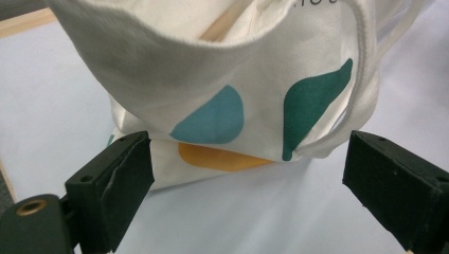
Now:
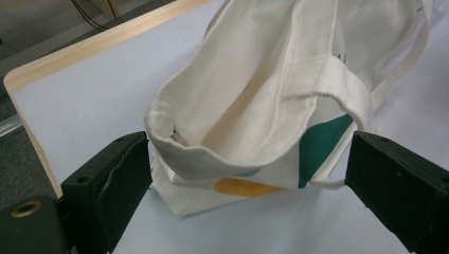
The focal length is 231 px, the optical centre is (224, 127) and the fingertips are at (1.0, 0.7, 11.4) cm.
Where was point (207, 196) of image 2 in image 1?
[179, 168]
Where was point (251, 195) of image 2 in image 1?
[230, 170]
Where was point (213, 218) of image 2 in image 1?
[185, 195]
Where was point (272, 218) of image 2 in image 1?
[253, 196]
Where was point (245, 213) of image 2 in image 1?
[222, 190]
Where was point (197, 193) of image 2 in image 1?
[168, 165]
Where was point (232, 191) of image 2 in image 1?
[208, 164]
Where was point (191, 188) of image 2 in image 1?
[160, 160]
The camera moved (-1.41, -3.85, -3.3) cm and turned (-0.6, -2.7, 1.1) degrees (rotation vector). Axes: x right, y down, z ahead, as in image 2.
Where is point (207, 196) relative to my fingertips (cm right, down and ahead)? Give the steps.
In image 1: (179, 168)
Lens distortion: small
Without the rotation = (179, 168) rotated by (0.6, 2.7, -1.1) degrees = (191, 166)
Parallax in y = 166 - 196 = -30 px
Pixels from centre = 166 - 127 = 39 px
Depth = (focal length * move down - pixels from centre * move ahead) / parallax = (231 * (-3.85) - 39 * (-3.3)) / (-30) = (-889.35 - (-128.7)) / (-30) = -760.65 / (-30) = 25.4 cm
Right of the camera = (x - centre x) * depth / focal length = (207 - 224) * 25.4 / 231 = -1.9 cm
Down from the camera = (y - centre y) * depth / focal length = (196 - 127) * 25.4 / 231 = 7.6 cm
From the fingertips = (right, down, depth) - fingertips = (-1.9, 7.6, 25.4) - (1.0, 0.7, 11.4) = (-2.9, 6.9, 14.0) cm
Would the fingertips close on that exact spot? no
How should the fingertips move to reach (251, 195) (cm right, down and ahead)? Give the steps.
In image 1: (230, 170)
Lens distortion: small
Without the rotation = (230, 170) rotated by (0.6, 2.7, -1.1) degrees = (242, 167)
Parallax in y = 167 - 195 = -28 px
Pixels from centre = 167 - 127 = 40 px
Depth = (focal length * move down - pixels from centre * move ahead) / parallax = (231 * (-3.85) - 40 * (-3.3)) / (-28) = (-889.35 - (-132)) / (-28) = -757.35 / (-28) = 27.0 cm
Right of the camera = (x - centre x) * depth / focal length = (251 - 224) * 27.0 / 231 = 3.2 cm
Down from the camera = (y - centre y) * depth / focal length = (195 - 127) * 27.0 / 231 = 7.9 cm
From the fingertips = (right, down, depth) - fingertips = (3.2, 7.9, 27.0) - (1.0, 0.7, 11.4) = (2.2, 7.2, 15.6) cm
Would the fingertips close on that exact spot? no
